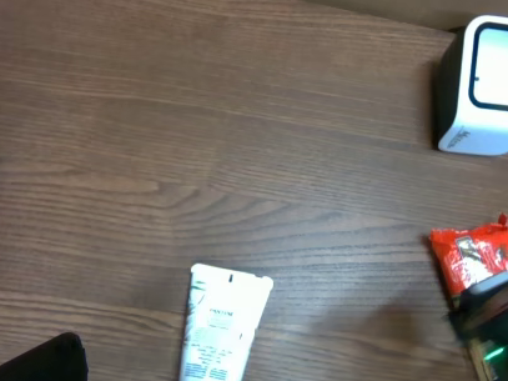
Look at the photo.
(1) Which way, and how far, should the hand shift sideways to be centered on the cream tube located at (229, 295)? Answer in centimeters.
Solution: left: 5.9 cm
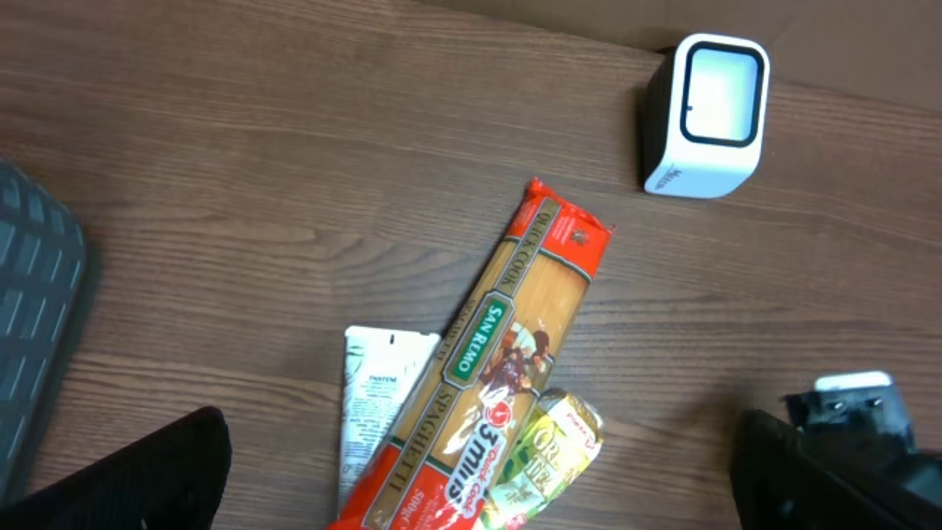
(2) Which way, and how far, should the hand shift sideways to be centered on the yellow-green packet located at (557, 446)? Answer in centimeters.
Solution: right: 6.0 cm
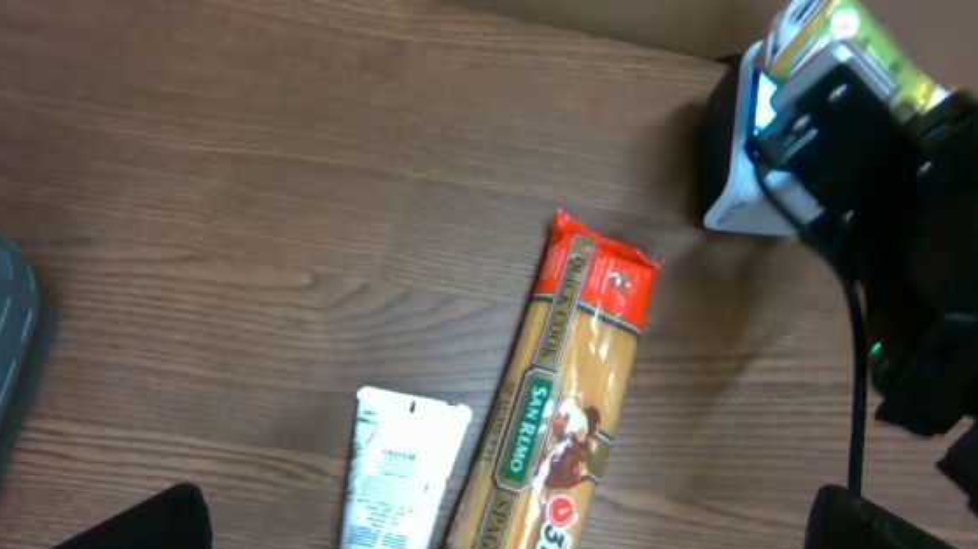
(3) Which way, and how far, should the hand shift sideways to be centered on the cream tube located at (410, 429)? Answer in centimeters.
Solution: left: 5.8 cm
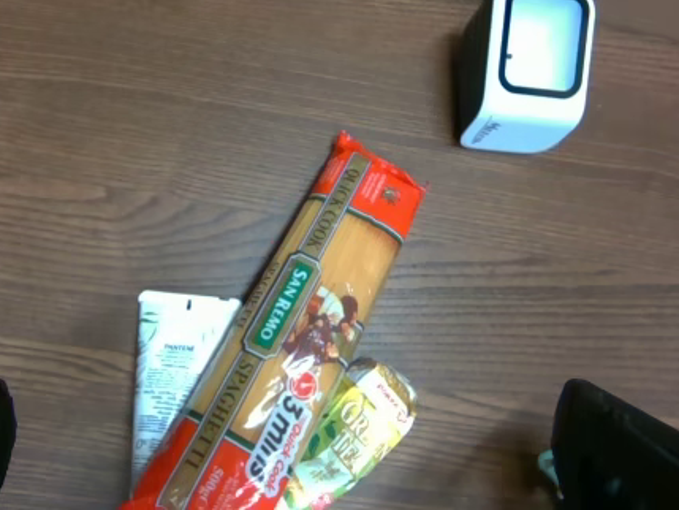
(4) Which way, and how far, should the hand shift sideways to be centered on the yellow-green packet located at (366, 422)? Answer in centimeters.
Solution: right: 6.0 cm
